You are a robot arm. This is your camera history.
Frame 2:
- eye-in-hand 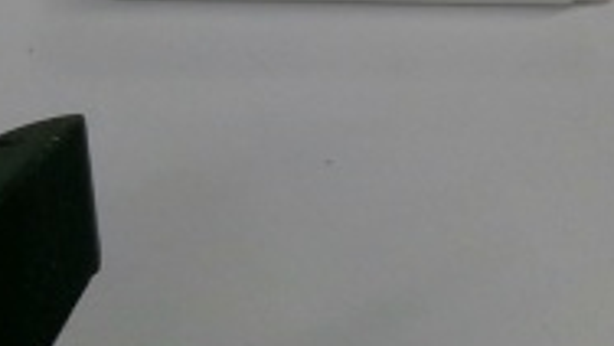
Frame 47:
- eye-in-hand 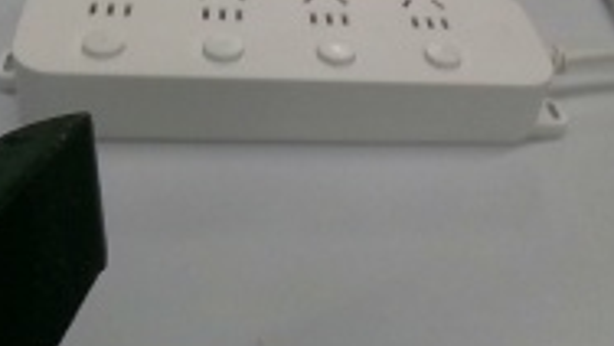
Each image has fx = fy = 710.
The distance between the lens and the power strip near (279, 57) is 10.1 in.
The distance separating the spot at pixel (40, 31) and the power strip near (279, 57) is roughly 3.3 in.
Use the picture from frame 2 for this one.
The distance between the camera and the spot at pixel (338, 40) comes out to 10.2 in.
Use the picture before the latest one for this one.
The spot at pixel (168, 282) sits 7.4 in from the camera.
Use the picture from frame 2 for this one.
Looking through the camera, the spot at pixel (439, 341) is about 7.2 in away.
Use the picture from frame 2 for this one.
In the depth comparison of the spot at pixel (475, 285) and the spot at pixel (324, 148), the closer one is the spot at pixel (475, 285).
